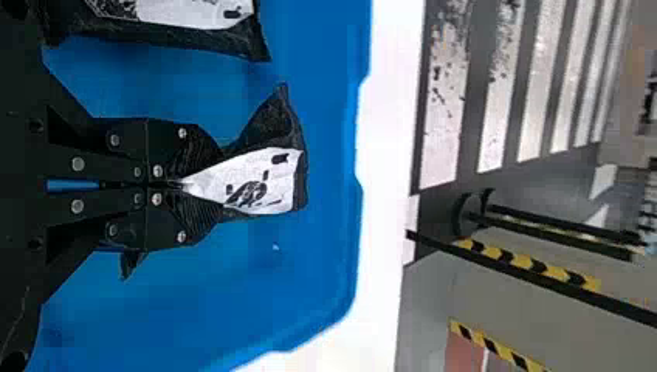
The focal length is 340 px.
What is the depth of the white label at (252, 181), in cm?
18.1
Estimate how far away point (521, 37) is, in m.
2.42
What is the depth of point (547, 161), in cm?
344.3
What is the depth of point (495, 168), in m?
2.56
